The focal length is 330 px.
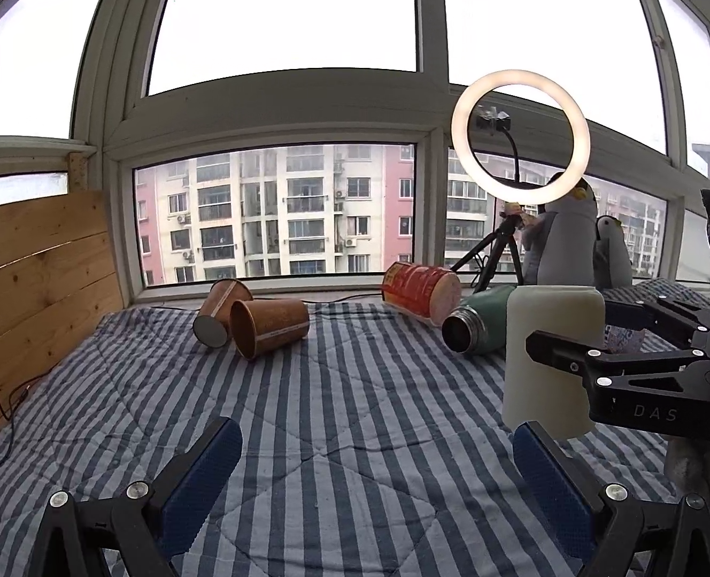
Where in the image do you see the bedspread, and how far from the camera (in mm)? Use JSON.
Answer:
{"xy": [349, 412], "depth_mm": 286}

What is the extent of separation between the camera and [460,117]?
0.53 meters

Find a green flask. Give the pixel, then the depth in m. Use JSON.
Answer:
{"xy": [475, 324], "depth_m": 0.359}

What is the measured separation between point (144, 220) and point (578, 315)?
32.00 inches

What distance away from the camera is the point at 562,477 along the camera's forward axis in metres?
0.07

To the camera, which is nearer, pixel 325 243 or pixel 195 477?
pixel 195 477

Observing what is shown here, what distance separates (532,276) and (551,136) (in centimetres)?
32.6

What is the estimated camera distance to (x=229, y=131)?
56.3 centimetres

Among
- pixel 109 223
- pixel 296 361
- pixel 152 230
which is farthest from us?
pixel 152 230

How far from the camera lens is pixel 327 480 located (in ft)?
0.67

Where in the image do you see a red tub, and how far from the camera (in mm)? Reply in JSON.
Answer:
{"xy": [419, 291], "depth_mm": 454}

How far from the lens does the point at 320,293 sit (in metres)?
0.68

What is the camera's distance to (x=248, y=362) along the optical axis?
0.38 meters

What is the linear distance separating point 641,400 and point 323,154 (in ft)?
2.21

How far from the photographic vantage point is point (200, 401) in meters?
0.30

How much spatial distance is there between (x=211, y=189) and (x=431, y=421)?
63.7 centimetres

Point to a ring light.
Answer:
[520, 137]

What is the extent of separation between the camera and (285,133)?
0.59 meters

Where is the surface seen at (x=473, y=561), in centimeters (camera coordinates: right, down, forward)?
(6.6, 15.4, 13.1)

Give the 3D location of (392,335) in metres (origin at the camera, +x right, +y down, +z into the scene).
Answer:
(0.051, 0.063, 0.445)

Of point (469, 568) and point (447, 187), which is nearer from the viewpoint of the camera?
point (469, 568)
